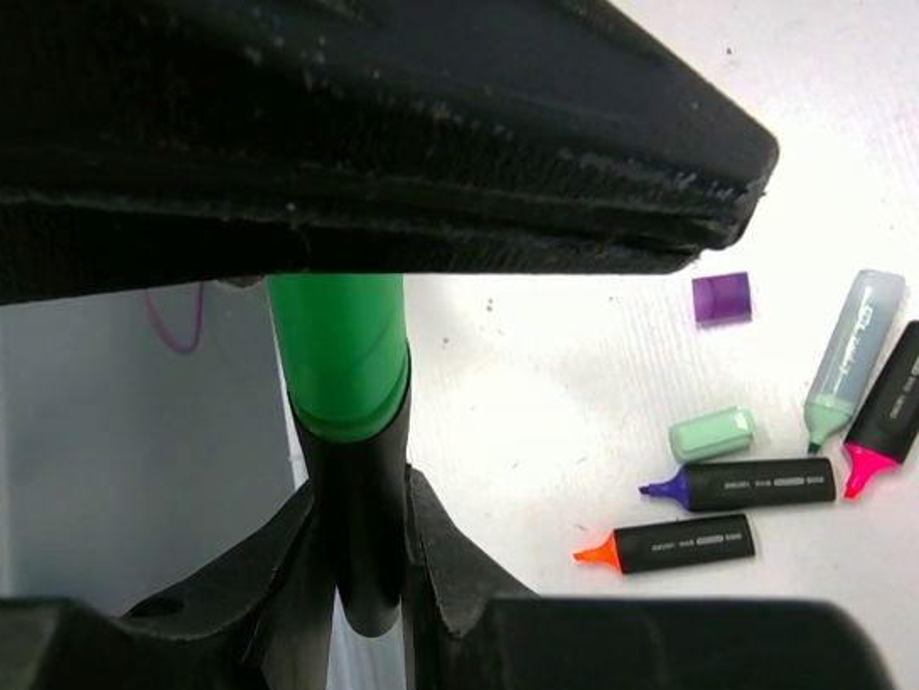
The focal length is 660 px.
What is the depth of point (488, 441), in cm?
46.0
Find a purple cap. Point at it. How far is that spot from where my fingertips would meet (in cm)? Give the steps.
Where the fingertips would meet: pixel (368, 483), depth ~ 14.9 cm
Purple cap: pixel (722, 296), depth ~ 38.7 cm
Ahead = object depth - fingertip depth = 38.7 - 14.9 = 23.8 cm
Right of the fingertips ~ 20.0 cm
Down from the fingertips ~ -8.0 cm
Straight-line distance = sqrt(ahead**2 + right**2 + down**2) = sqrt(23.8**2 + 20.0**2 + (-8.0)**2) = 32.1 cm
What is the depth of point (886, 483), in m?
0.346
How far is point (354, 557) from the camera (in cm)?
11.3
